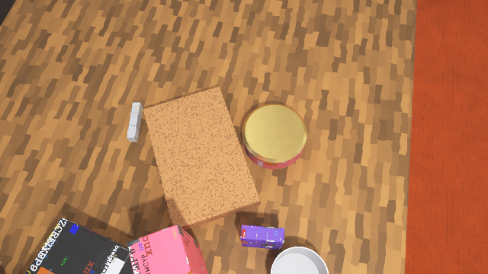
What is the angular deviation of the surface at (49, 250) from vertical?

about 90°

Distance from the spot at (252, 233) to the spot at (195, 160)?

about 0.133 m

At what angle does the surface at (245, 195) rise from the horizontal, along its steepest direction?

about 0°

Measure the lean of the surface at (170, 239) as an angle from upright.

about 90°

